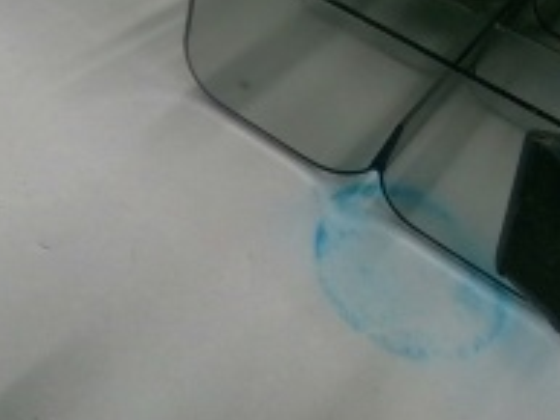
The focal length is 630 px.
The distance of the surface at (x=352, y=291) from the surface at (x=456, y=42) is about 11.2 centimeters.
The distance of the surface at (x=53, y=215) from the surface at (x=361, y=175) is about 8.0 centimeters.
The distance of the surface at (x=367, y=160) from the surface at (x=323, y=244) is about 2.4 centimeters.
